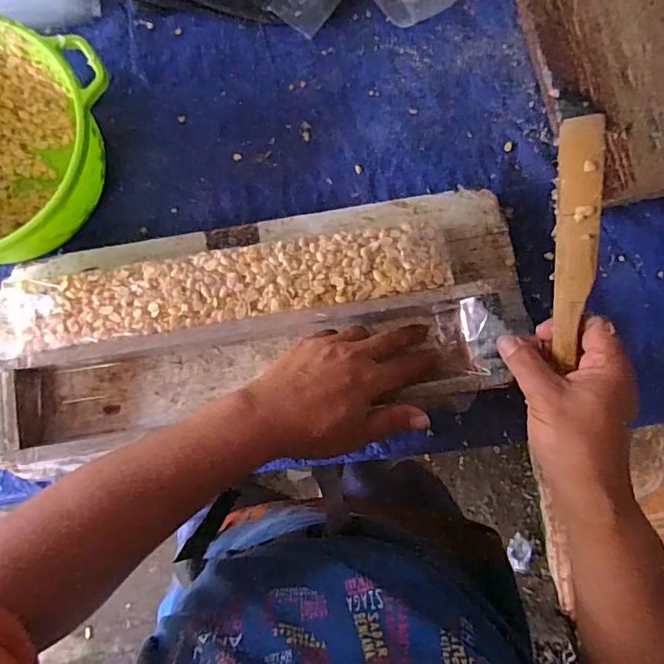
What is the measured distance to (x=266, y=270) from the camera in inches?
16.26

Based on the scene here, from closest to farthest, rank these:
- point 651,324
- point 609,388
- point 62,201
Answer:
point 609,388, point 62,201, point 651,324

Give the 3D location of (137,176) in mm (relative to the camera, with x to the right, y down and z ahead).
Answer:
(-192, -153, 481)

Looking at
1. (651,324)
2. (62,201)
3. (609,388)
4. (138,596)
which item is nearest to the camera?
(609,388)

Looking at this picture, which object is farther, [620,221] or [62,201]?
[620,221]

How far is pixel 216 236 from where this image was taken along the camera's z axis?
0.450 metres

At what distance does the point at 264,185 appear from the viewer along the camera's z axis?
482 mm

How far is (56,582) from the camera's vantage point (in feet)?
0.955

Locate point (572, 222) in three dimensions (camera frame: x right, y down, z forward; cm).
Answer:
(16.4, -7.5, 33.5)

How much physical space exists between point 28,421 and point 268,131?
1.131 feet

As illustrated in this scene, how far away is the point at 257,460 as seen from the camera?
0.343 metres

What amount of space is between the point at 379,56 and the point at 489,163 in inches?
6.14

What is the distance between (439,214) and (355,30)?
21.2cm

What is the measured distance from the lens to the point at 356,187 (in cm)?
47.9

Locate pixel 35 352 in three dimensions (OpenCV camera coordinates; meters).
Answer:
(-0.247, 0.017, 0.408)

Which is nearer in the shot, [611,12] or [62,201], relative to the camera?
[62,201]

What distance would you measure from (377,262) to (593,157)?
0.563ft

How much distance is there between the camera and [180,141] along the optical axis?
0.484m

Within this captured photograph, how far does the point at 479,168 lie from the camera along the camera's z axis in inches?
18.91

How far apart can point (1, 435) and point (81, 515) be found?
0.153 metres

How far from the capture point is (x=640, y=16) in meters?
0.471

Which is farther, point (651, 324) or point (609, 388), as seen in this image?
point (651, 324)

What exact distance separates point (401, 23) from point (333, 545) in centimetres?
48.8
